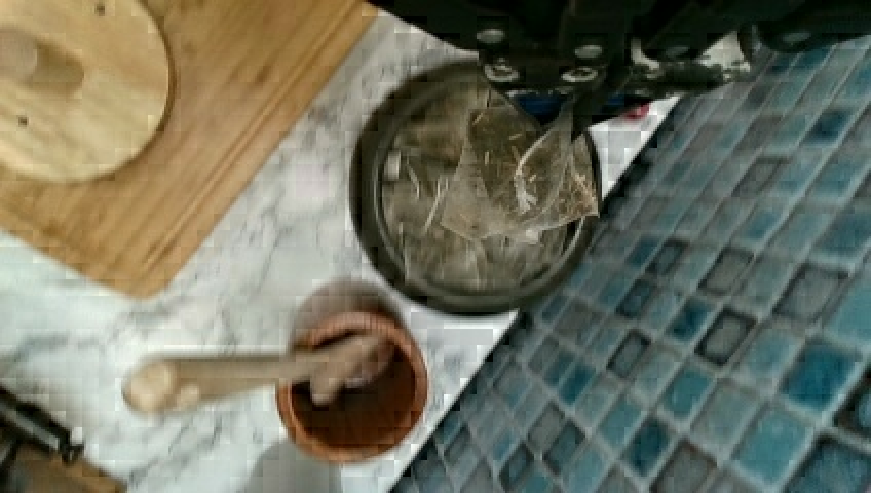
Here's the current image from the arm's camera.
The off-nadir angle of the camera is 11 deg.
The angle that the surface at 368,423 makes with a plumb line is 0 deg.
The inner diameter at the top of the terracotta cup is 79 mm.
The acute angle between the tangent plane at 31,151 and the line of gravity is 88 deg.
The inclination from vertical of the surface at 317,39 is 88 deg.
